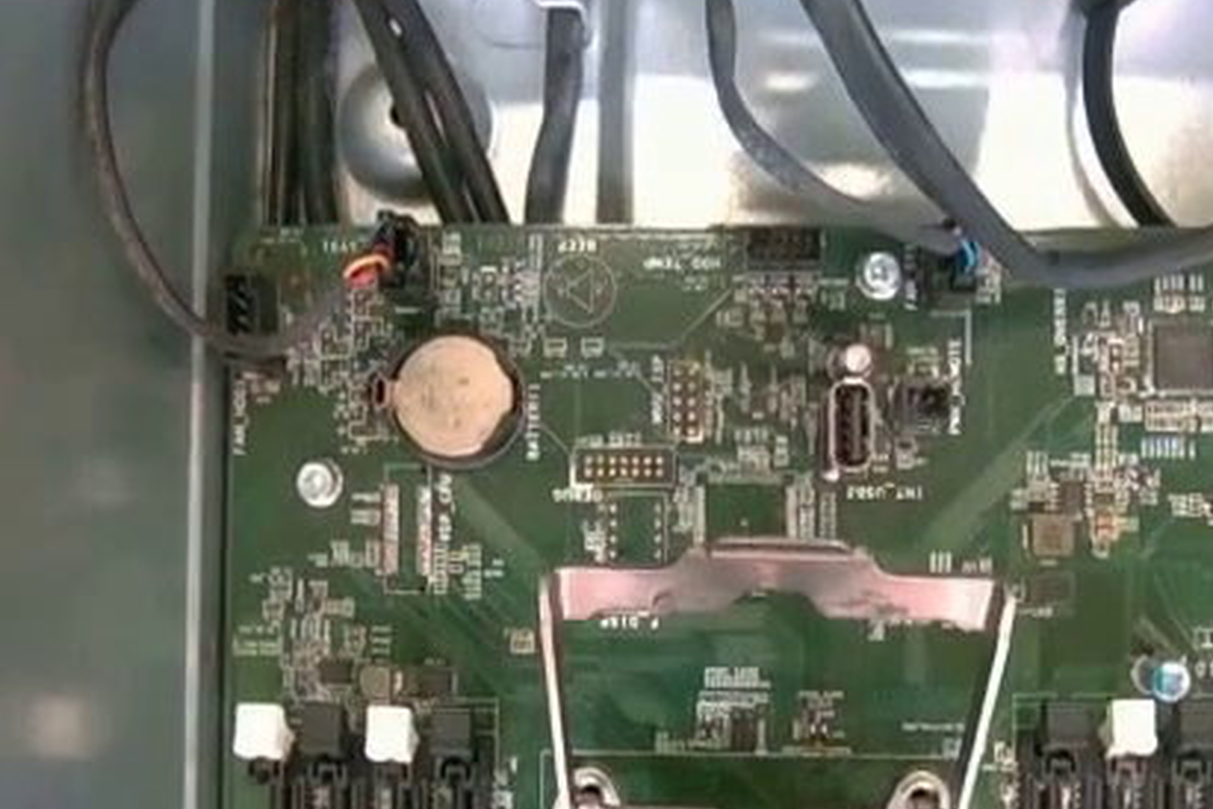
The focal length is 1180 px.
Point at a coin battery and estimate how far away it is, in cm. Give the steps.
Position in the image: (461, 397)
Edge pixels: (411, 345), (501, 447)
Span in the image = √((501 - 411)² + (447 - 345)²) = 136 px
Real span ≈ 2.2 cm
Distance from the camera = focal length · real span / span in the image = 1180 · 2.2 / 136 = 19.1 cm
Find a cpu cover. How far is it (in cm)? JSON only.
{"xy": [765, 591], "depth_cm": 18.9}
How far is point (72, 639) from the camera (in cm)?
15.8
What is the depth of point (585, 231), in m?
0.199
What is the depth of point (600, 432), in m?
0.198
